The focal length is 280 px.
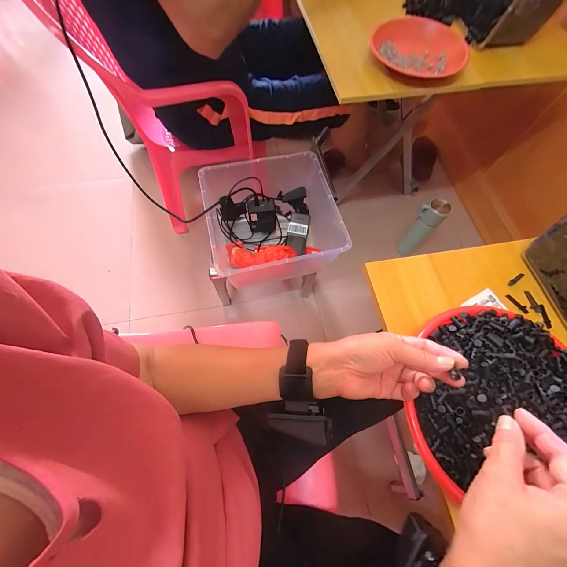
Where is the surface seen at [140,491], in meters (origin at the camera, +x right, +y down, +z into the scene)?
(-0.107, 0.155, 0.206)

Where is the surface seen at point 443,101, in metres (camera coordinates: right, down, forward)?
(0.635, -0.726, 1.097)

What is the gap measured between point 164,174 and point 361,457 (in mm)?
978

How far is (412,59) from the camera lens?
1.858ft

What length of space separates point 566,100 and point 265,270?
3.188 ft

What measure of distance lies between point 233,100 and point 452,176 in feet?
4.268

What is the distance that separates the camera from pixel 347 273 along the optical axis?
973 mm

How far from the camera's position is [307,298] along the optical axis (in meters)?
0.940

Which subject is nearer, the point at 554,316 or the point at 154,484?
the point at 154,484

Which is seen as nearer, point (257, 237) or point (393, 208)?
point (257, 237)

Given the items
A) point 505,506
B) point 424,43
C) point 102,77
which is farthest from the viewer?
point 424,43

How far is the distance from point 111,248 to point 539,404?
1530 millimetres

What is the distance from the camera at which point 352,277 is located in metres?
0.977

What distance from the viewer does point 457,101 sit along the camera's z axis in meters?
1.095

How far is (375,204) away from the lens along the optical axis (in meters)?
1.180

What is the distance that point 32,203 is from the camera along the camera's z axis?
136.2 centimetres

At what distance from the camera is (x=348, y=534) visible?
40.7cm

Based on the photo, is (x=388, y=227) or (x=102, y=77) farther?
(x=388, y=227)

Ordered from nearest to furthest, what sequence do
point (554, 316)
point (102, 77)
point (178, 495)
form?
point (178, 495), point (554, 316), point (102, 77)

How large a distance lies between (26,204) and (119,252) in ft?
1.781

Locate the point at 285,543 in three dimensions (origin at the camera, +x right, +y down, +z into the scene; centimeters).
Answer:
(0.2, 38.2, 40.5)

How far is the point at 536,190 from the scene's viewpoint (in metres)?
0.868

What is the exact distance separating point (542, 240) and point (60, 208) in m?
1.760
